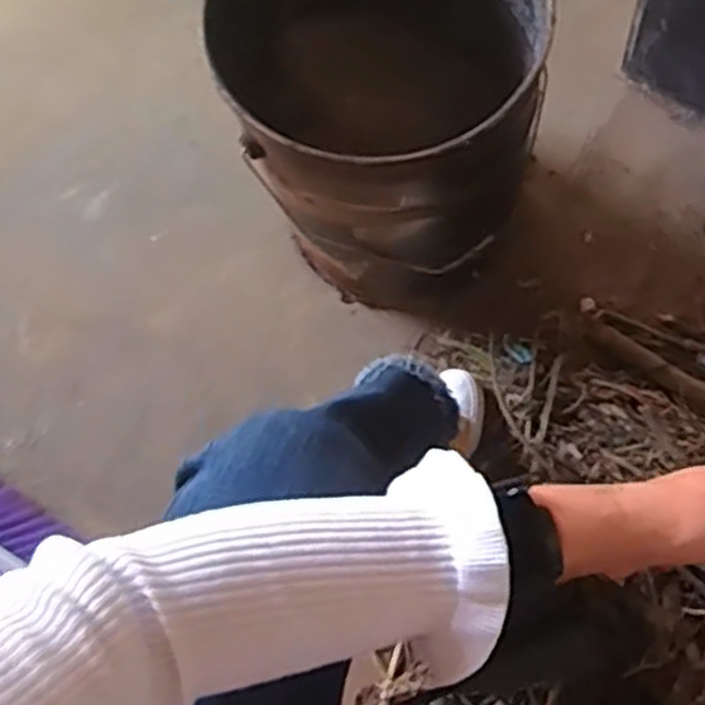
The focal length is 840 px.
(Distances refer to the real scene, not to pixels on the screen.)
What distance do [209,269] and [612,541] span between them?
0.79m

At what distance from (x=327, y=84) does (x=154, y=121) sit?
0.41 meters

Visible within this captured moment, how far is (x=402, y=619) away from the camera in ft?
1.18

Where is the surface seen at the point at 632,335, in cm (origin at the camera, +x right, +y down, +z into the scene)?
(32.4, -2.0, 94.1)

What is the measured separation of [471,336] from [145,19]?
0.66 metres

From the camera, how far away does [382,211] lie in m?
0.78

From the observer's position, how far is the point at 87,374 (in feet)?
3.54

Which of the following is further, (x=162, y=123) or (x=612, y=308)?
(x=162, y=123)

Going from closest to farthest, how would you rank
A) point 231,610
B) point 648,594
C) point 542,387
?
point 231,610
point 648,594
point 542,387

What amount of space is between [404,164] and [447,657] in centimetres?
45.6

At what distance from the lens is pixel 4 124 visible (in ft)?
4.06

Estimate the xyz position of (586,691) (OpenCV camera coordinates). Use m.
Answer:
(0.232, 0.335, 0.804)

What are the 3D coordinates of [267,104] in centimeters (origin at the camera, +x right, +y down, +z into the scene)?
(-8.0, -24.2, 84.0)

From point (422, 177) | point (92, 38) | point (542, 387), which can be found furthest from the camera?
point (92, 38)

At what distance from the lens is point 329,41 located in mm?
829

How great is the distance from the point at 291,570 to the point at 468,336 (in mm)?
670

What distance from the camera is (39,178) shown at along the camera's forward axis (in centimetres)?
120.4

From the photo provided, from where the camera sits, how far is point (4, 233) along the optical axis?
118.4 cm

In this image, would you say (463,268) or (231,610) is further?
(463,268)

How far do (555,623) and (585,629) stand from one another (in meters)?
0.03

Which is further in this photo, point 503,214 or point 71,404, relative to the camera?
point 71,404

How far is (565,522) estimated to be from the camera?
1.227 ft

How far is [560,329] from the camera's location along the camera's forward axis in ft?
3.09
